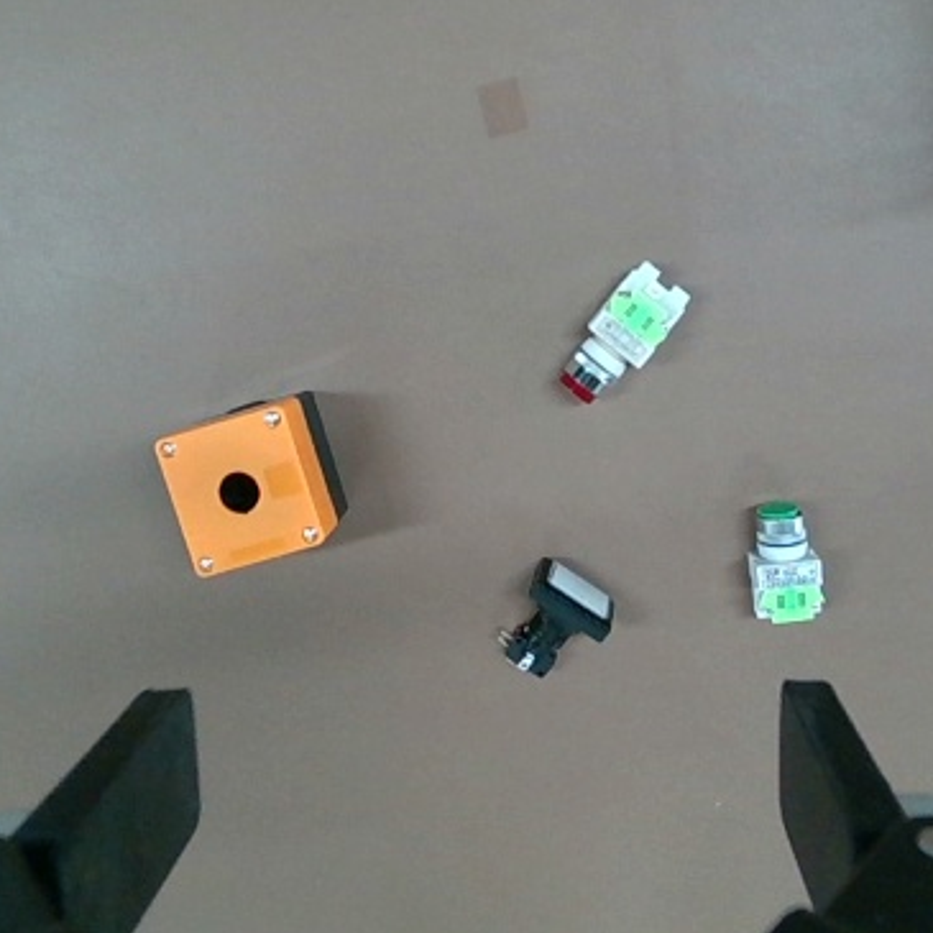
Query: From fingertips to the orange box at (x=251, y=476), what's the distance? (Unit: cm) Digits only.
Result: 38.9
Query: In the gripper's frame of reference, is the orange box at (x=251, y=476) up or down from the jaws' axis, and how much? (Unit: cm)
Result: 4.5 down
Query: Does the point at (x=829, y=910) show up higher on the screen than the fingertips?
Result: no
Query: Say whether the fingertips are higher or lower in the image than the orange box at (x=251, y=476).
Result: lower
